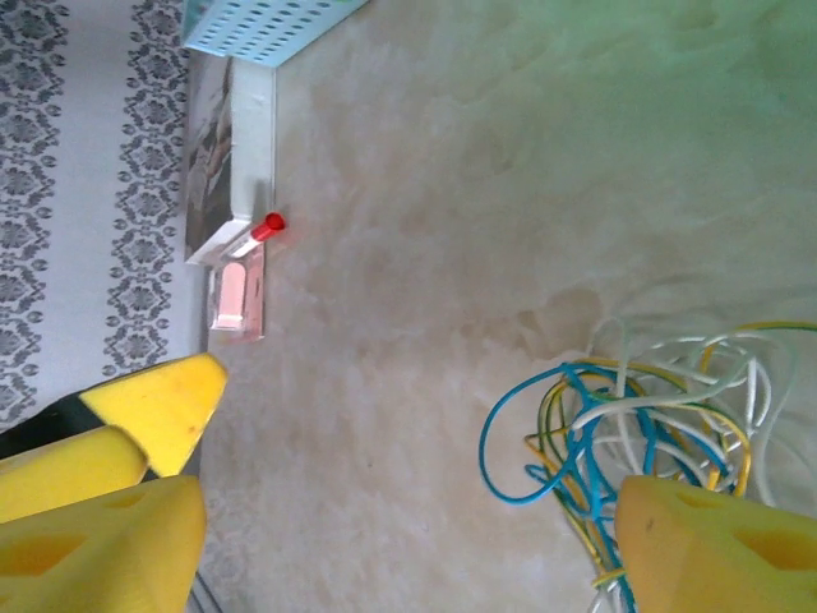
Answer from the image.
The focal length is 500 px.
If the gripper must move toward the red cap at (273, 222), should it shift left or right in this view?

left

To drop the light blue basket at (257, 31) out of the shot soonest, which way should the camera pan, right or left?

right

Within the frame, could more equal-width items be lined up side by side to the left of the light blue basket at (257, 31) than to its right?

no

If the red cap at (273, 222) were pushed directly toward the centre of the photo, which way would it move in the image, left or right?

right

